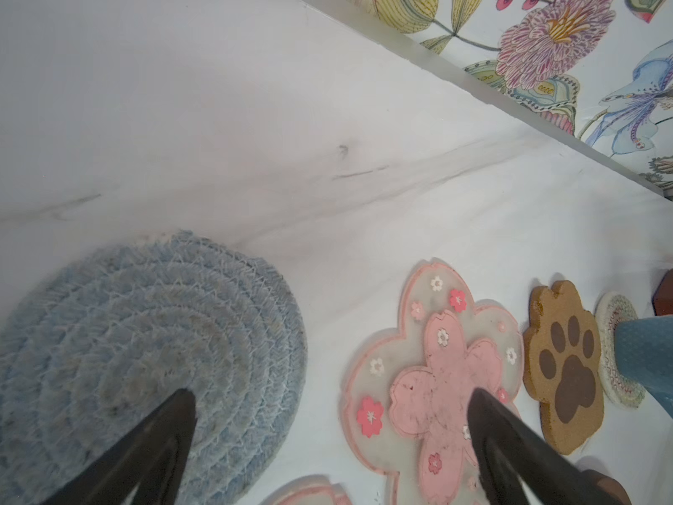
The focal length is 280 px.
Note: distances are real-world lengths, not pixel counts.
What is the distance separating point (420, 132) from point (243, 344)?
16.8 cm

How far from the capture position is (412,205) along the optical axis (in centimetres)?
18.5

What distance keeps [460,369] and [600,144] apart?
386mm

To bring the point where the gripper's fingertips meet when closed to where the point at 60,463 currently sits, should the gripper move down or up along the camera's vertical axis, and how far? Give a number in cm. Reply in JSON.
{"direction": "down", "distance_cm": 1.7}

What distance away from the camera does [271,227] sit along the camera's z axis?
0.454 feet

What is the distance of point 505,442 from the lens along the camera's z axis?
78 mm

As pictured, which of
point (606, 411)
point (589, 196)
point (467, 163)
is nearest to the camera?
point (467, 163)

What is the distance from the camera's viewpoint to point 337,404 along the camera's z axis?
5.64 inches

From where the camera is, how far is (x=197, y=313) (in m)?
0.117

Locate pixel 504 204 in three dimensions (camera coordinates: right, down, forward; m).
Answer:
(0.137, -0.037, 0.233)

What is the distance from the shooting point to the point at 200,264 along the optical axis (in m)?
0.121

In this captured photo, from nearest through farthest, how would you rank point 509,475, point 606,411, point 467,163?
1. point 509,475
2. point 467,163
3. point 606,411

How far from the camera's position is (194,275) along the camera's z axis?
119mm

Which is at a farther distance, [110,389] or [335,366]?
[335,366]

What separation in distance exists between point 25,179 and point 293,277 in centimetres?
10.5

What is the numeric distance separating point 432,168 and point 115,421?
0.207 meters

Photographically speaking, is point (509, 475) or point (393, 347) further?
point (393, 347)

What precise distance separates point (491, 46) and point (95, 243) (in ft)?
1.026

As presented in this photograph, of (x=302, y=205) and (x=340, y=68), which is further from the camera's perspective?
(x=340, y=68)

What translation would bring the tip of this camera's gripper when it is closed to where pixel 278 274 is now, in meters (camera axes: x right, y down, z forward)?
(-0.026, -0.039, 0.040)

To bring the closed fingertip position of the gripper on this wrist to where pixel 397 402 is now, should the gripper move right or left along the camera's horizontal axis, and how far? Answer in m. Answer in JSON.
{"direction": "right", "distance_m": 0.036}

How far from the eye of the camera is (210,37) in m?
0.134

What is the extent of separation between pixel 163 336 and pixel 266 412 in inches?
2.08

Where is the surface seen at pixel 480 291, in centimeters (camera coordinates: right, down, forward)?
(10.3, 2.6, 20.6)

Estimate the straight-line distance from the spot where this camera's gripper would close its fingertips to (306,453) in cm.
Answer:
5.4

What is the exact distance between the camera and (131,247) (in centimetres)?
11.1

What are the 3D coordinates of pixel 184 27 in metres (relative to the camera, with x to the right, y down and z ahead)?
(-0.071, -0.099, 0.129)
